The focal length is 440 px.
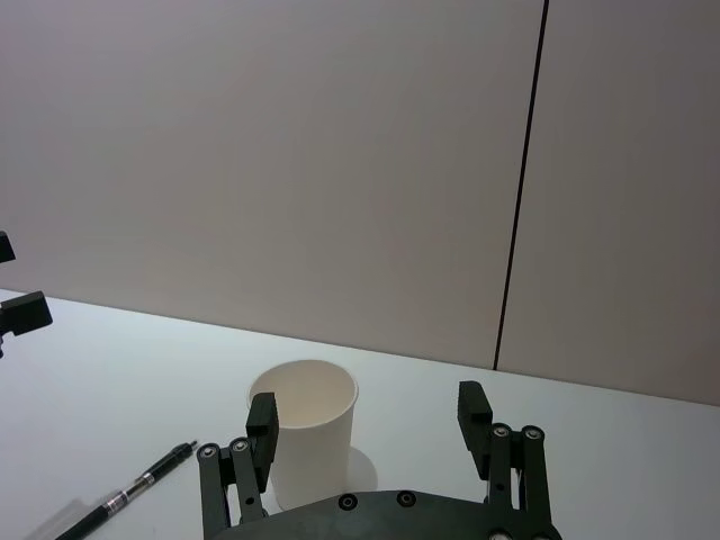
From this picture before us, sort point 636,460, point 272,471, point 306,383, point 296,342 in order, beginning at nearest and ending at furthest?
point 272,471 < point 306,383 < point 636,460 < point 296,342

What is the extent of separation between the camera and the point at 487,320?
54.4 centimetres

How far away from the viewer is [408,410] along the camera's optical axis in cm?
49.7

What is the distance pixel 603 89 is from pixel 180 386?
559 millimetres

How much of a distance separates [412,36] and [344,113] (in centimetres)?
10.4

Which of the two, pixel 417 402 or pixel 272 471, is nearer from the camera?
pixel 272 471

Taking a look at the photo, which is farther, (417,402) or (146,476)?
(417,402)

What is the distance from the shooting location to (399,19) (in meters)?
0.436

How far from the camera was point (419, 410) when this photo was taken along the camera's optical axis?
0.497 metres

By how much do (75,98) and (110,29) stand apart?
111 mm

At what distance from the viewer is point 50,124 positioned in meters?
0.608

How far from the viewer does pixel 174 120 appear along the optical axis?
55.1cm

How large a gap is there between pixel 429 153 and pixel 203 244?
337 millimetres

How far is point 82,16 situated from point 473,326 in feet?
1.990

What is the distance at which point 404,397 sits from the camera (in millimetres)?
517

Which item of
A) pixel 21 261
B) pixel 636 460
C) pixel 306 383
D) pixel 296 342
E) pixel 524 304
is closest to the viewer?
pixel 306 383

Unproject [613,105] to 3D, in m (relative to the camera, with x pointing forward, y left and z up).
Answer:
(0.413, -0.241, 0.156)

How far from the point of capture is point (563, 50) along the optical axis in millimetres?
408

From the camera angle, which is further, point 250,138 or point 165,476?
point 250,138

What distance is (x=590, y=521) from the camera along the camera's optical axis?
1.231 ft

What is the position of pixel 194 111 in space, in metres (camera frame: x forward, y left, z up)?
(0.539, 0.200, 0.194)

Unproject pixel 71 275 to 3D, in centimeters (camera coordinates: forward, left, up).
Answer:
(72.2, 47.0, -0.7)

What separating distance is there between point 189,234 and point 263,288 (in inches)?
5.06
